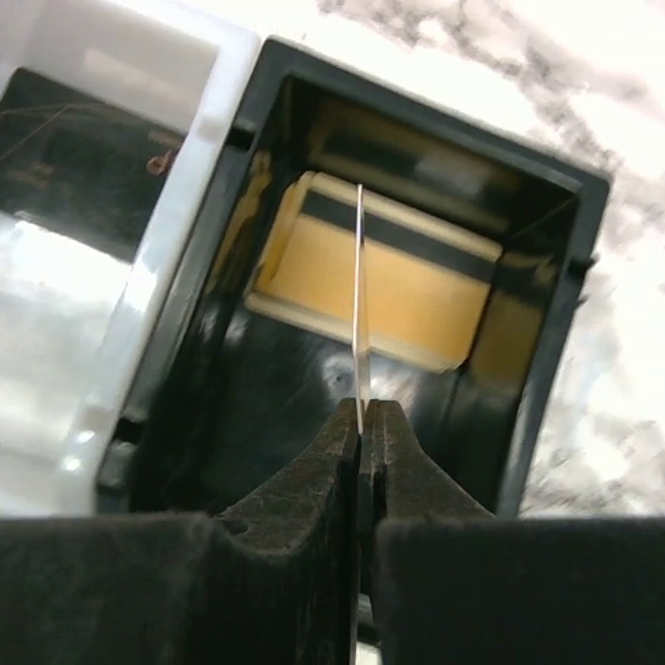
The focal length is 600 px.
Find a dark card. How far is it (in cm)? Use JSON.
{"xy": [71, 158], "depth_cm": 23.5}
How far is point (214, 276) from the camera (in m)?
0.18
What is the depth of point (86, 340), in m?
0.23
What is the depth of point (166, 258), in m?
0.17
